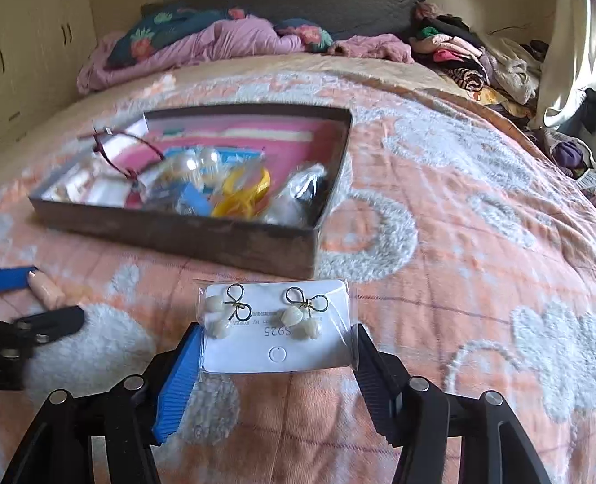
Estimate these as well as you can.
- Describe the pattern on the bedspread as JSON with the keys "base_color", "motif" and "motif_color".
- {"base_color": "peach-orange", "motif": "floral", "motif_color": "white"}
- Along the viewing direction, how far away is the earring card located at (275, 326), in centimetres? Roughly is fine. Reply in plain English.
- 11 centimetres from the camera.
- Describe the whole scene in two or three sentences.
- A robot gripper is working over a bed covered with a peach and white bedspread, with a small card of bow-shaped earrings between its black fingers. An open, shallow box of assorted small items sits on the bed just beyond it. Rumpled bedding and a pile of clothes or fabric lie in the background, with a pale curtain at the right.
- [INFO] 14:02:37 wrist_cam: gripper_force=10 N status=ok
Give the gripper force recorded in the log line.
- 10 N
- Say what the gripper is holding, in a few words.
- A white card of bow earrings in clear packaging
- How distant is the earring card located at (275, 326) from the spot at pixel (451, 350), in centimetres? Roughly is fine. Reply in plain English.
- Roughly 9 centimetres in a straight line.
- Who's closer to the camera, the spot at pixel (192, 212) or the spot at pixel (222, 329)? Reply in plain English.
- It looks like the spot at pixel (222, 329) is nearer.
